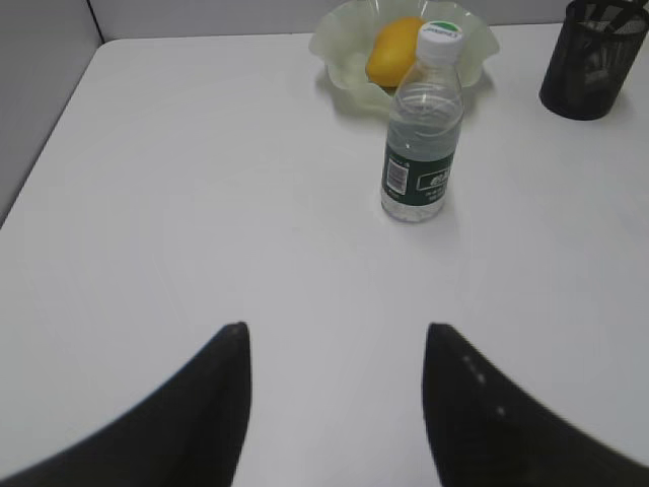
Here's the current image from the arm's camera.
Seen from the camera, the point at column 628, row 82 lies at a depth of 59.3 cm.
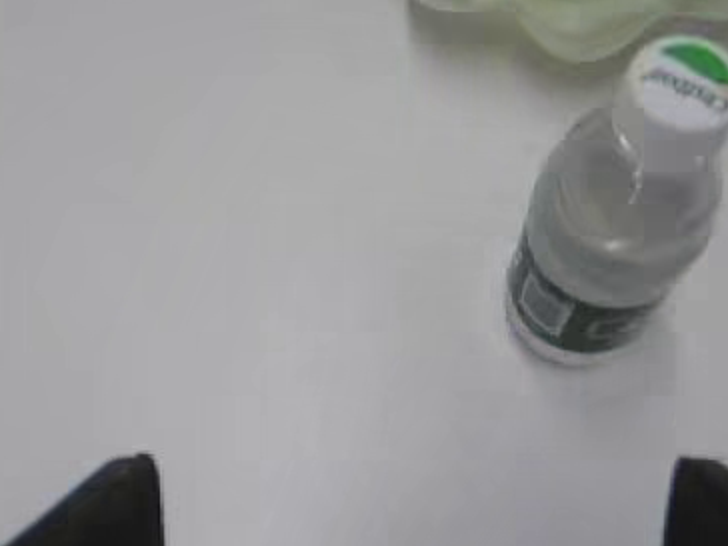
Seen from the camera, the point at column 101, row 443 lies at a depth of 39.9 cm.
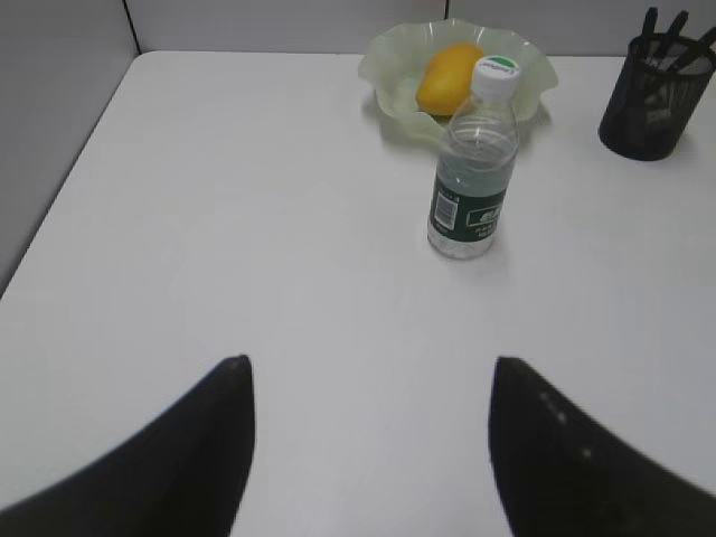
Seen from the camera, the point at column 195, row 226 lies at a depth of 50.5 cm.
